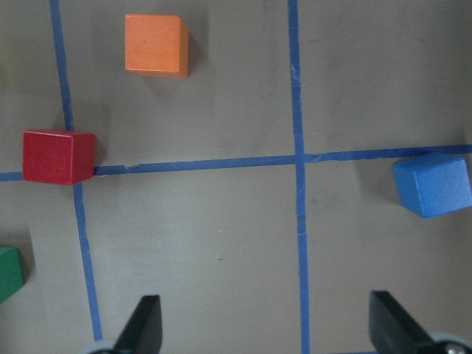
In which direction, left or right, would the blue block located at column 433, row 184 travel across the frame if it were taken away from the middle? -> right
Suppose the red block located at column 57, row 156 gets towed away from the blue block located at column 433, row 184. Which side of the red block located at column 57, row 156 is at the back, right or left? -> right
